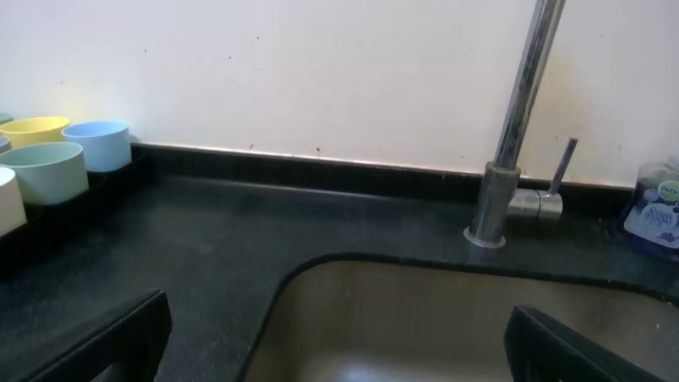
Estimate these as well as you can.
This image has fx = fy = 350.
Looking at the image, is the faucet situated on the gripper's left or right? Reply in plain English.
That's right.

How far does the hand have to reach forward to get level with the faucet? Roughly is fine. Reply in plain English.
About 27 cm.

